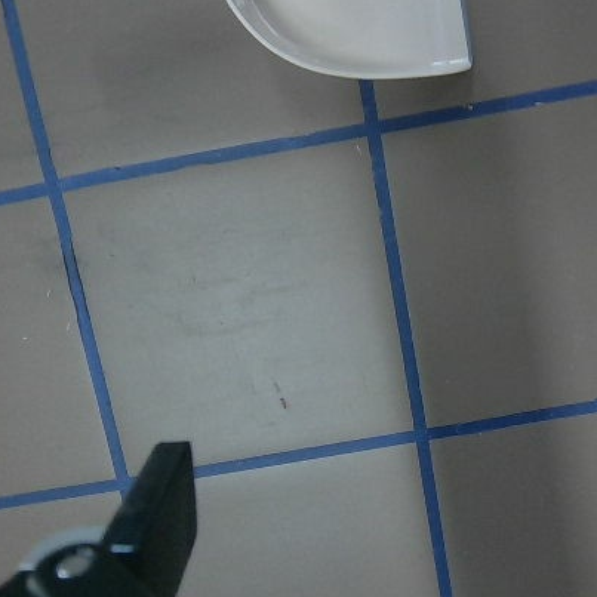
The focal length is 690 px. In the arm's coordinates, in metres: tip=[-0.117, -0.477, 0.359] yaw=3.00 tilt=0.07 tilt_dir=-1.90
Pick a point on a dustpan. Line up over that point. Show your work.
Dustpan: pixel (357, 0)
Going straight down, the gripper lands at: (372, 260)
Offset right in the image ≈ -0.009 m
Offset up in the image ≈ 0.183 m
Image right, in the arm's axes = (cos(yaw), sin(yaw)) = (cos(3.00), sin(3.00)) = (-0.990, 0.141)
Image up, in the arm's axes = (-sin(yaw), cos(yaw)) = (-0.141, -0.990)
Move = offset right × image right + offset up × image up = -0.009 × (-0.990, 0.141) + 0.183 × (-0.141, -0.990) = (-0.017, -0.182) m
Goal = tip + move = (-0.117, -0.477) + (-0.017, -0.182) = (-0.134, -0.659) m
Distance to move = √((-0.017)² + (-0.182)²) = 0.183 m
Lined up to begin with (within 0.02 m)? 0.183 ≥ 0.02, so no
